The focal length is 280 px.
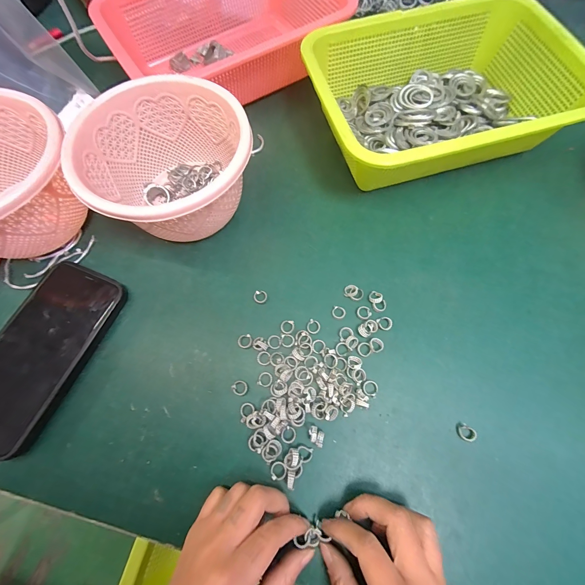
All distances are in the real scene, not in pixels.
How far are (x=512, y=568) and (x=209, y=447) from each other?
23.7 centimetres

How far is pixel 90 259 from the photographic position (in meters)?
0.290

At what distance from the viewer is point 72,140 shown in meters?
0.231

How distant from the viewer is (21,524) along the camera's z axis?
0.754m

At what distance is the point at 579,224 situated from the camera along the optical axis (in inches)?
11.54

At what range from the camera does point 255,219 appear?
0.303 metres

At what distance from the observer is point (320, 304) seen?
26.8 cm

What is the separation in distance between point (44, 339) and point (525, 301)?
440mm

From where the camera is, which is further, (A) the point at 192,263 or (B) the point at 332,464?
(A) the point at 192,263

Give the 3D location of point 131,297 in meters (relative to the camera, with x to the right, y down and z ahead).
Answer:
(-0.159, 0.005, 0.275)

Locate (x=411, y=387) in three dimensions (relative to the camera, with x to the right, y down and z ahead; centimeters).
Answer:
(10.2, 8.1, 23.8)

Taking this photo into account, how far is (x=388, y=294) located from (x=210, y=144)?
24.7 cm

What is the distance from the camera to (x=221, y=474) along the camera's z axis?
0.221m

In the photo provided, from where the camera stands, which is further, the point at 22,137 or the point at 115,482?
the point at 22,137

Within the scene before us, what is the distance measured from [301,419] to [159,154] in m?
0.307

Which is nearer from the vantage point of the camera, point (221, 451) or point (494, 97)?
point (221, 451)

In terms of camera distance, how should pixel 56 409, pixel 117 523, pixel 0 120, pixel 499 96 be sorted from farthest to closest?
pixel 499 96 > pixel 0 120 > pixel 56 409 > pixel 117 523

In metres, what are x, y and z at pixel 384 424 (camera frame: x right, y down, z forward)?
(0.076, 0.109, 0.231)

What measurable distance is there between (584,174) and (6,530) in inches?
55.62

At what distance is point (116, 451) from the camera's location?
0.226m

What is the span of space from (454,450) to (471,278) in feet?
0.507

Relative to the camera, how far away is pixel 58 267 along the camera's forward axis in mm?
272

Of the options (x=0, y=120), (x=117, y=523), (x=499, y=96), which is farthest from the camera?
(x=499, y=96)
